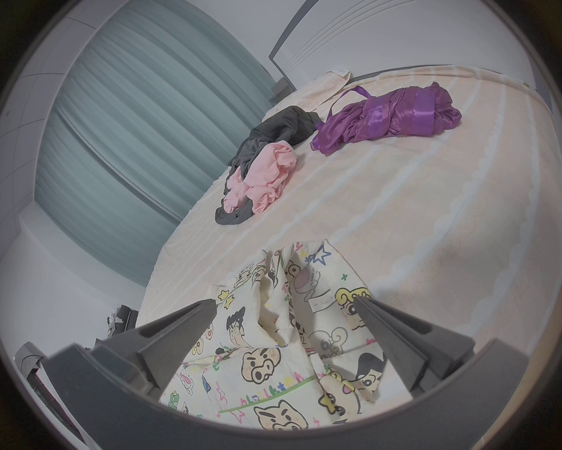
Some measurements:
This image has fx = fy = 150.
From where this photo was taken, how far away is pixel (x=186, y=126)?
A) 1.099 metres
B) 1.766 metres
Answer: A
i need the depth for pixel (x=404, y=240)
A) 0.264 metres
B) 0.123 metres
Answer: B
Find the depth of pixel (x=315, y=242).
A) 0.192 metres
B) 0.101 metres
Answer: A
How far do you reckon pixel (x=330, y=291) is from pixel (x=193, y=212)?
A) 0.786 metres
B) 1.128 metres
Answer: B
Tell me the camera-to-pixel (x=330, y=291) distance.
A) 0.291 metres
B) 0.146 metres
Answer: B
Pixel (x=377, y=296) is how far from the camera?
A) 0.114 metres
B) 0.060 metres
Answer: A
